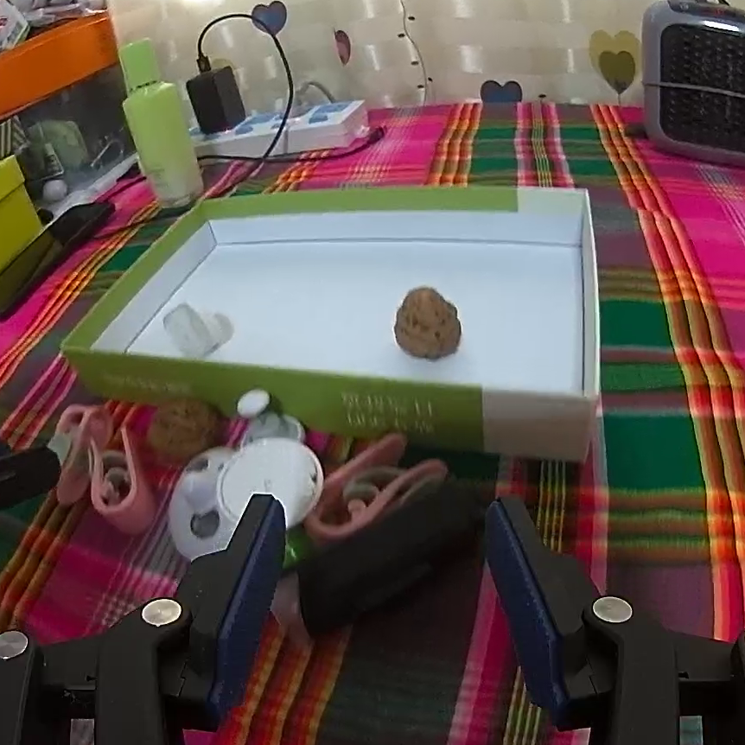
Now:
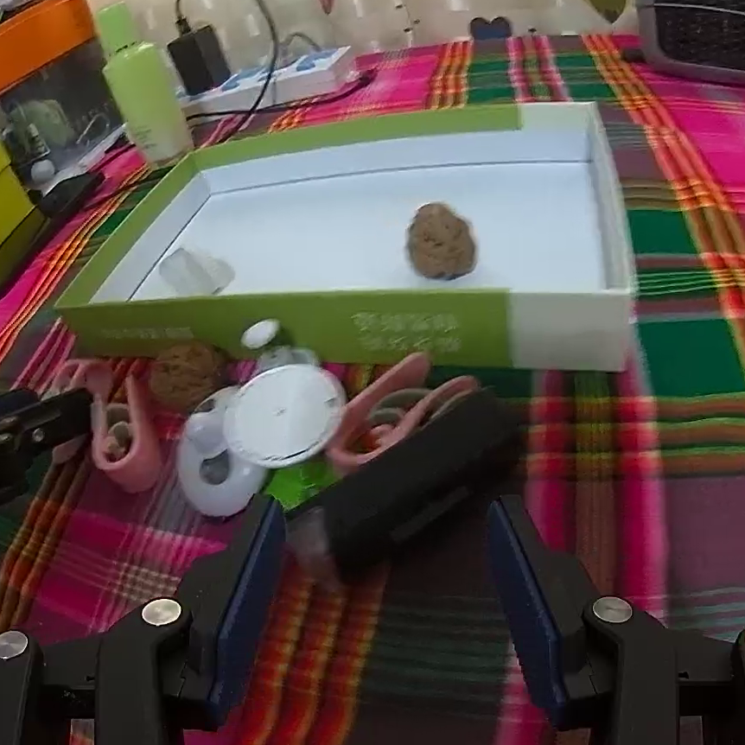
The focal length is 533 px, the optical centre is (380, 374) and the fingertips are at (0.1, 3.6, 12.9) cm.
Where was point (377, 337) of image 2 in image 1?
[360, 415]
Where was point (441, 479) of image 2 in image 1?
[404, 556]
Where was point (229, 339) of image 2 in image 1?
[224, 401]
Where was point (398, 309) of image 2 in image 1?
[381, 393]
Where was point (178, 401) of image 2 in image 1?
[174, 453]
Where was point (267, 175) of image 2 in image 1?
[271, 233]
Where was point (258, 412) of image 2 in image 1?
[245, 480]
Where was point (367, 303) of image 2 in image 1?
[352, 384]
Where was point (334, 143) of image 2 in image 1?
[336, 210]
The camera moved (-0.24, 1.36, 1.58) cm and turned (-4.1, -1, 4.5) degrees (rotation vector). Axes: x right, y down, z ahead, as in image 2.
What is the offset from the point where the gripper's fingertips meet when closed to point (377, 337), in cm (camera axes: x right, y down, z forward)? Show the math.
In image 1: (360, 415)
Lens distortion: small
Corrected for the turn = (360, 415) rotated by (4.1, 1, -4.5) degrees = (371, 378)
Parallax in y = 378 - 337 = 41 px
Pixels from centre = 378 - 374 = 4 px
Depth = (focal length * move down - pixels from centre * move ahead) / parallax = (533 * 1.36 - 4 * 1.58) / 41 = (724.88 - 6.32) / 41 = 718.56 / 41 = 17.5 cm
Right of the camera = (x - centre x) * depth / focal length = (377 - 380) * 17.5 / 533 = -0.1 cm
Down from the camera = (y - centre y) * depth / focal length = (337 - 374) * 17.5 / 533 = -1.2 cm
Offset = (right, down, depth) - fingertips = (-0.1, -1.2, 17.5) - (0.1, 3.6, 12.9) = (-0.2, -4.8, 4.6) cm
Between the fingers? no
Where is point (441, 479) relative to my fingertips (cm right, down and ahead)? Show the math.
In image 1: (404, 556)
Lens distortion: too large to triangulate
Estimated depth ~ 13.0 cm
Right of the camera = (x - centre x) * depth / focal length = (441 - 380) * 13.0 / 533 = 1.5 cm
Down from the camera = (y - centre y) * depth / focal length = (479 - 374) * 13.0 / 533 = 2.6 cm
Offset = (right, down, depth) - fingertips = (1.5, 2.6, 13.0) - (0.1, 3.6, 12.9) = (1.4, -1.0, 0.1) cm
Between the fingers? maybe
